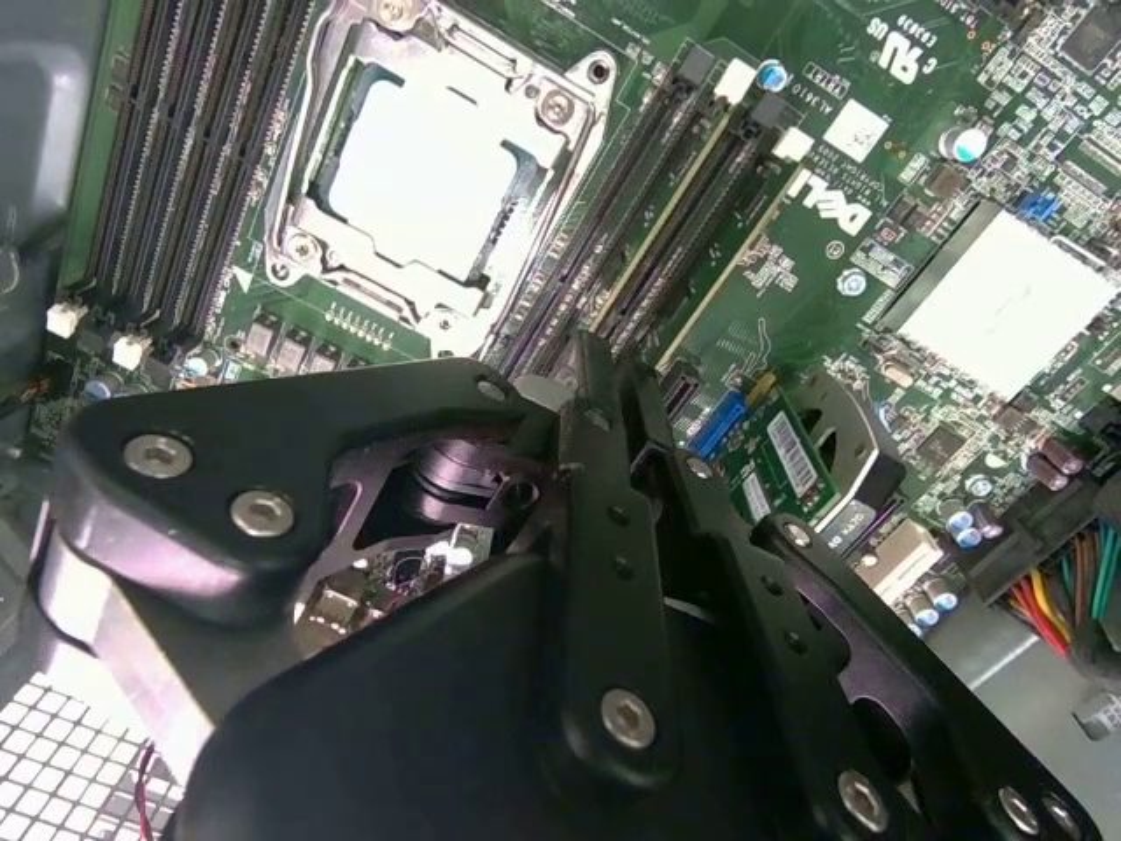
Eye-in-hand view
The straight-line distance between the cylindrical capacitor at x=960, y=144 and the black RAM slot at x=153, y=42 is 21.2 cm.
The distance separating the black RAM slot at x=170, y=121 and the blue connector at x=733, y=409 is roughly 18.1 cm.
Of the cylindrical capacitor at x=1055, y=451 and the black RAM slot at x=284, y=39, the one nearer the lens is the black RAM slot.
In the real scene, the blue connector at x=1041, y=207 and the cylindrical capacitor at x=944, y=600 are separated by 13.8 cm, point to point.
